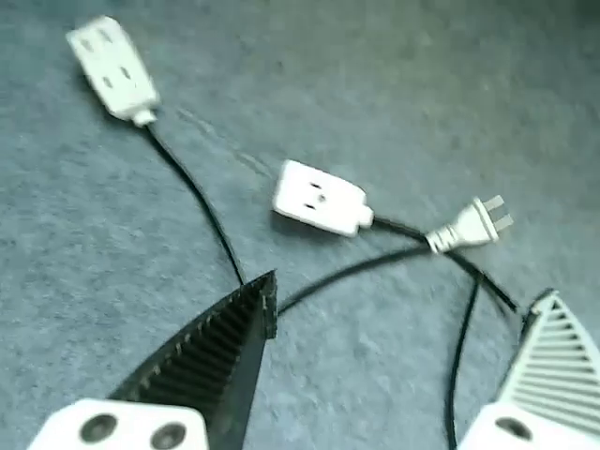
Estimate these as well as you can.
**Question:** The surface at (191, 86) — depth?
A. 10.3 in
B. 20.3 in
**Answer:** A.

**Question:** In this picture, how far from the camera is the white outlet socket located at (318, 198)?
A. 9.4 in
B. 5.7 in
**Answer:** A.

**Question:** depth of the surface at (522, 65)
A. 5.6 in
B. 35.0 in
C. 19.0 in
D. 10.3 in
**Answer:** D.

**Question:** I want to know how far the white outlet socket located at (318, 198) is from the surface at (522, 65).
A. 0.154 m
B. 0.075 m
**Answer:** A.

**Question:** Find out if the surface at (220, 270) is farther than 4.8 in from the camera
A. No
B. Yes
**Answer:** B.

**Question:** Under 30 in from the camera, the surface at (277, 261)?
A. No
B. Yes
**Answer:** B.

